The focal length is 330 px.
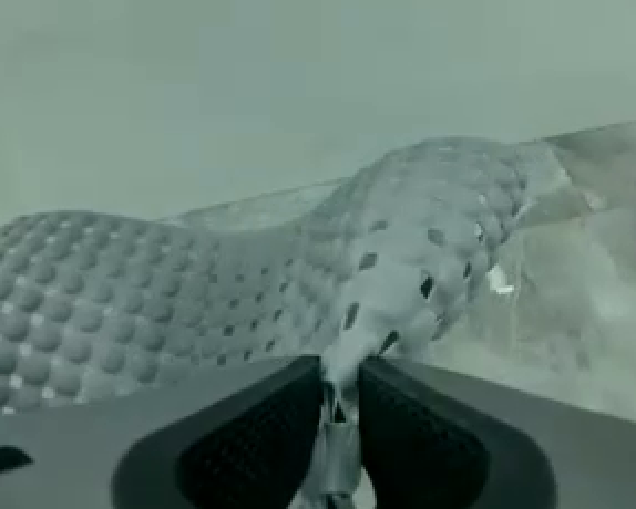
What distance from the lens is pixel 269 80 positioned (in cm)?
35.2

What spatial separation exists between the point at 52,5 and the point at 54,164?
260mm

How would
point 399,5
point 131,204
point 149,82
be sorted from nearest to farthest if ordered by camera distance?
1. point 399,5
2. point 149,82
3. point 131,204

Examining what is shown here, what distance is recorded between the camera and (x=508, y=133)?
429mm

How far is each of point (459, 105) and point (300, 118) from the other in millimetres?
212

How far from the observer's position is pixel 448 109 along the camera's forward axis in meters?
0.392

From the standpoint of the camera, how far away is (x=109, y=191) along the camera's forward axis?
498 millimetres

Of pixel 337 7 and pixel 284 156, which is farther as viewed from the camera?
pixel 284 156

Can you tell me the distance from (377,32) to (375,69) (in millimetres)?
47

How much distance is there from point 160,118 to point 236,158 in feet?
0.378

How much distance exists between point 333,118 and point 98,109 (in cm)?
30.8

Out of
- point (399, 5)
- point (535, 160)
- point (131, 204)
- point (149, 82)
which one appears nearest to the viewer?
point (399, 5)

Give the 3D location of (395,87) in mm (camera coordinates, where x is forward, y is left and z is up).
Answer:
(365, -93, 201)

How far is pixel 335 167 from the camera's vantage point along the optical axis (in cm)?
47.6

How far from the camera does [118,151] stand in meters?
0.430

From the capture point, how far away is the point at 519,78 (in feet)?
1.152

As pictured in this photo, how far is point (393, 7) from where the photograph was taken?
0.281 meters

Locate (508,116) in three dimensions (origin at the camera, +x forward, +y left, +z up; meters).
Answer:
(0.402, -0.270, 0.189)

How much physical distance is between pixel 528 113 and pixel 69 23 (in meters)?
0.597

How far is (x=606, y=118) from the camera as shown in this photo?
1.305 ft

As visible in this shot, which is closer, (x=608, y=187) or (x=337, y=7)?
(x=337, y=7)

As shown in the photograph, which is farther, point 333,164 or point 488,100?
point 333,164

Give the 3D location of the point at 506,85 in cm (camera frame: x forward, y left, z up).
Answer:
(36.0, -24.6, 21.5)
